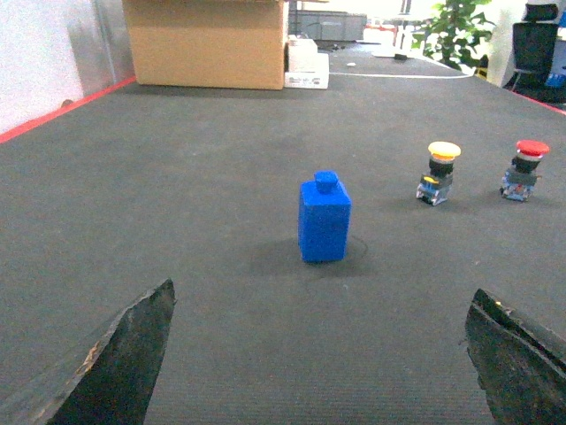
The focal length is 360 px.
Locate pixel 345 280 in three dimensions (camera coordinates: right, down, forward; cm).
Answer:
(5.5, 5.9, 36.1)

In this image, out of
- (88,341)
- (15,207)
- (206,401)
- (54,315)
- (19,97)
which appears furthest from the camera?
(19,97)

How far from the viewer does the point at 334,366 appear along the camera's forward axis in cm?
28.1

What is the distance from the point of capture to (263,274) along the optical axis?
0.367 meters

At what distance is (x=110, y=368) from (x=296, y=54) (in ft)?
3.877

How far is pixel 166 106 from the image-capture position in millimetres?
926

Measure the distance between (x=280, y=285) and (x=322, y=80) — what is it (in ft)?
3.146

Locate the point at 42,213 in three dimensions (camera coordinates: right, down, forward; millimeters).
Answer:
(-323, -10, 461)

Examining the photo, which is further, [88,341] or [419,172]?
[419,172]

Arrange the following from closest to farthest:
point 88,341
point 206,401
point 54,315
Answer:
point 88,341
point 206,401
point 54,315

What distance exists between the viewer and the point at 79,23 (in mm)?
974

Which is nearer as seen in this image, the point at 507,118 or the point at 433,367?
the point at 433,367

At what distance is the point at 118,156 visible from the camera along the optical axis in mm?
634

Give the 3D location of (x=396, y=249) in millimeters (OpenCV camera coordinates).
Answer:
(120, 31, 407)

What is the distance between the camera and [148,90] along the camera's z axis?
1.083 m

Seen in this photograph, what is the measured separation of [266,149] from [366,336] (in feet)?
1.495

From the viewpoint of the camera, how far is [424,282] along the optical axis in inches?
14.24

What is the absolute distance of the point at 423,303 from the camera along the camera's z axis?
0.338 meters

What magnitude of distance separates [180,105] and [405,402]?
889mm

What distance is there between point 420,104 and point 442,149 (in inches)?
24.80

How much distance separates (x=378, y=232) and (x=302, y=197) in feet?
0.405

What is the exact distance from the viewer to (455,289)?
13.93 inches

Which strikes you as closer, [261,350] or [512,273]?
[261,350]
